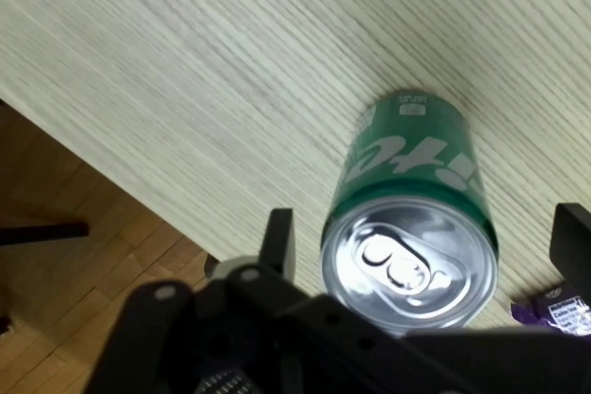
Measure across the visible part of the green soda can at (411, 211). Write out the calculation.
True size ≈ 5.0 cm
Endpoints: (326, 223), (485, 201)
Apparent size = sqrt((485 - 326)^2 + (223 - 201)^2) = 161 px
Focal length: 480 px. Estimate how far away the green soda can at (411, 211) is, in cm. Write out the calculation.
Distance from the camera = focal length * true size / apparent size = 480 * 5.0 / 161 = 14.9 cm
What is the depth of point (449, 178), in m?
0.15
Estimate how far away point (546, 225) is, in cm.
25.0
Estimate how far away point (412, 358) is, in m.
0.08
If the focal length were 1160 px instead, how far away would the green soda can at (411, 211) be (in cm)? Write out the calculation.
Distance from the camera = focal length * true size / apparent size = 1160 * 5.0 / 161 = 36.0 cm
